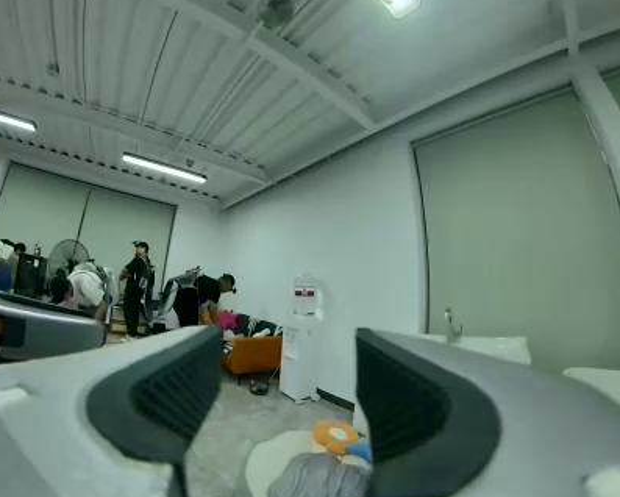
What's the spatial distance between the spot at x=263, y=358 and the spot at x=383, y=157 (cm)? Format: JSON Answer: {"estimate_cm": 247}
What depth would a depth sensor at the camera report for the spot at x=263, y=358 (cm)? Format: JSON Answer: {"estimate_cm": 252}
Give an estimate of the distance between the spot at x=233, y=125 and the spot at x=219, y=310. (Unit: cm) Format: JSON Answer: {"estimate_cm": 292}
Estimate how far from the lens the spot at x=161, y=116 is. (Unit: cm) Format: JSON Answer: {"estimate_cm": 200}
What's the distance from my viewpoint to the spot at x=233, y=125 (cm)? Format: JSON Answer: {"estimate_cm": 225}
